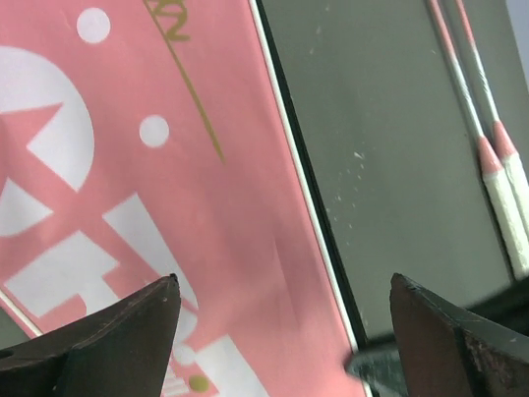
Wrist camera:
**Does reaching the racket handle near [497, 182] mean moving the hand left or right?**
right

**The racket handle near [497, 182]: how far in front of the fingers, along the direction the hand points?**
27cm

